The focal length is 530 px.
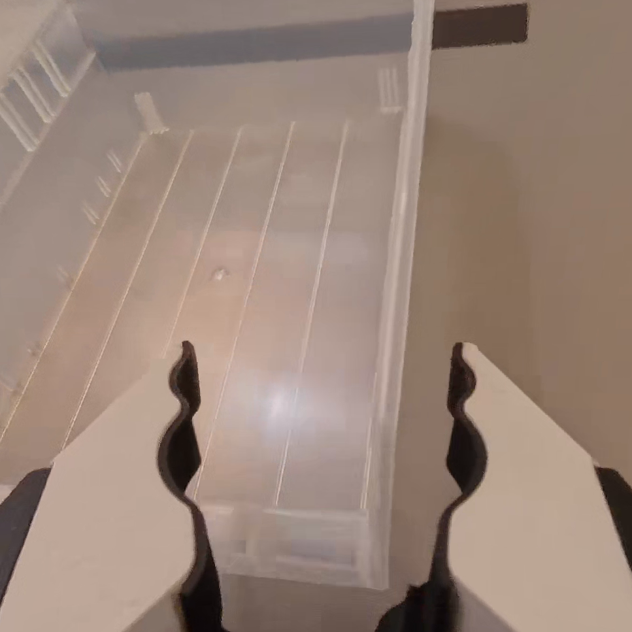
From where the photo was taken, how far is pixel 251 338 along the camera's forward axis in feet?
0.83

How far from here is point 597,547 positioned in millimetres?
71

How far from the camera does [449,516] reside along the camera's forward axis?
0.08 m

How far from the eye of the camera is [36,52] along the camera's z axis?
298 millimetres

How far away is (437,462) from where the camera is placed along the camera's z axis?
0.644 feet

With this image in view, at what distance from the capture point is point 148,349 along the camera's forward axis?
26.1cm

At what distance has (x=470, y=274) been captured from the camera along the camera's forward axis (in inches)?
9.92

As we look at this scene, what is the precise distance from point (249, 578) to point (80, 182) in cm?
24.4

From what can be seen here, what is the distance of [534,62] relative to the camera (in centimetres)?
34.4

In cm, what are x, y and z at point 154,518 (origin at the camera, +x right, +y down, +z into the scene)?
(-2.4, 3.2, 7.6)

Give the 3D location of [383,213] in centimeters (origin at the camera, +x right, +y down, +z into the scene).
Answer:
(3.6, -4.9, 28.9)

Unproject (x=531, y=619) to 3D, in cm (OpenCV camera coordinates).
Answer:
(2.7, 3.9, 6.0)

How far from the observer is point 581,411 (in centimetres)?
19.8

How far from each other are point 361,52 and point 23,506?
0.977 ft
